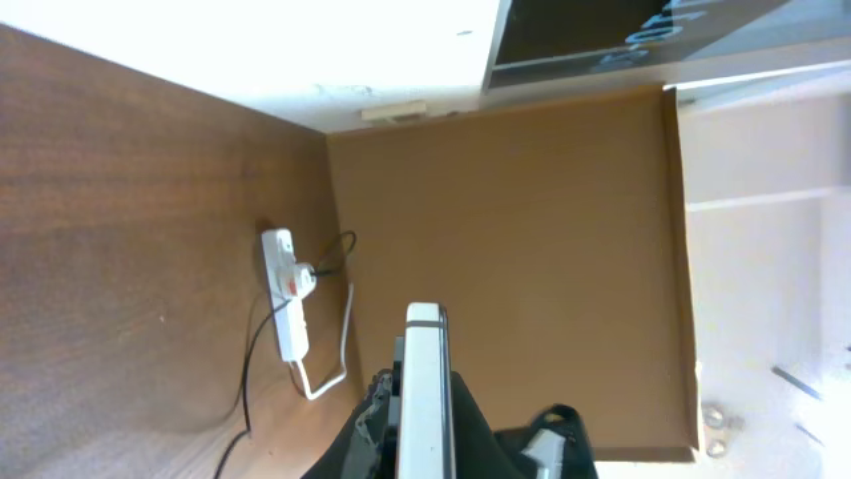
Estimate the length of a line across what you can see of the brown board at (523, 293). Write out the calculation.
Real size ≈ 76.5 cm
Edges: (356, 318), (687, 270)
Size in pixels = √((687 − 356)² + (318 − 270)²) = 334 px
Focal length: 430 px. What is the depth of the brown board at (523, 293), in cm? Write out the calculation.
Depth = focal length × real size / size in pixels = 430 × 76.5 / 334 = 98.5 cm
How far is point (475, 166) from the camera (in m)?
0.986
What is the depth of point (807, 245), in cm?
242.2
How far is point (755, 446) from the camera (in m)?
2.611
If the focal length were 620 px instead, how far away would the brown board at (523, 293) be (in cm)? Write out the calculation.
Depth = focal length × real size / size in pixels = 620 × 76.5 / 334 = 142.0 cm
